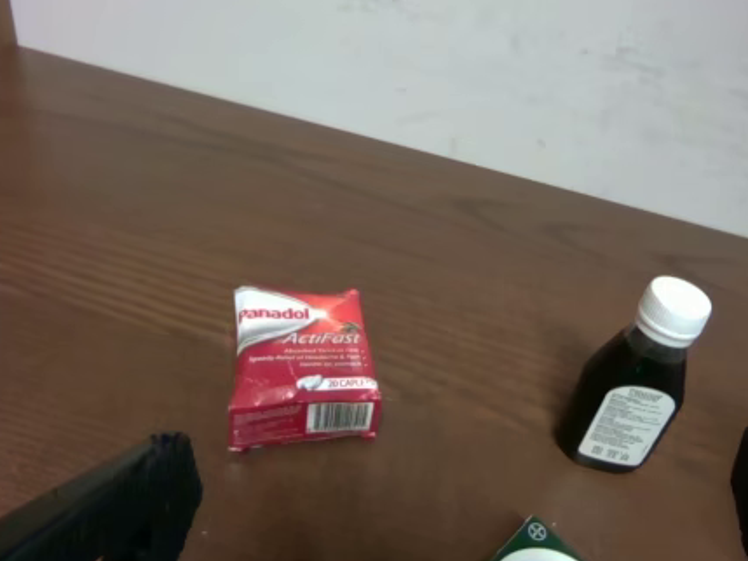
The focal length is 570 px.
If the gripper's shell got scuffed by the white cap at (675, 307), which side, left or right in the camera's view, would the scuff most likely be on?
Right.
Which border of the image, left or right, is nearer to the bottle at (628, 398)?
Right.
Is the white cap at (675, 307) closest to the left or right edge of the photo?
Right.
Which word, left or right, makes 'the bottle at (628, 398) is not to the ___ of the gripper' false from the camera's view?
Right.
